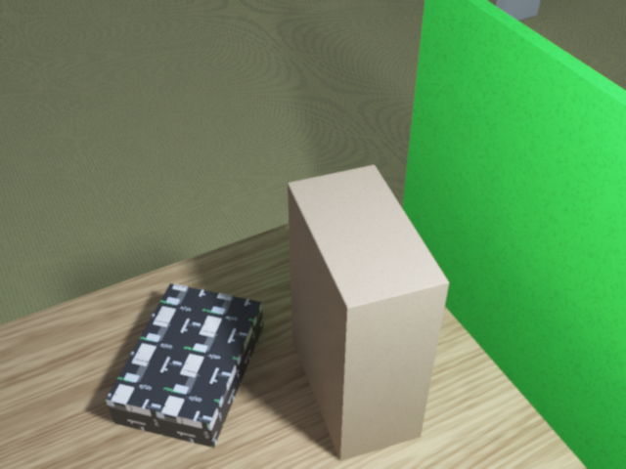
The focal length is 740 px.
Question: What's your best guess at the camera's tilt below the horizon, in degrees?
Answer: 43

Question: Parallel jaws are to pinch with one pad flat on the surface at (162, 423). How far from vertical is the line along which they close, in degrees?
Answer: 90

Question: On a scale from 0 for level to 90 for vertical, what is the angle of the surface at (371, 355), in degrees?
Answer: 90

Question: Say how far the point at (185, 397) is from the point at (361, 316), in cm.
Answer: 27.2

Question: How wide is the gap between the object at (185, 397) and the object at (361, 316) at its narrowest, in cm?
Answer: 4.2

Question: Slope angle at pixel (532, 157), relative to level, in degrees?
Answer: 90

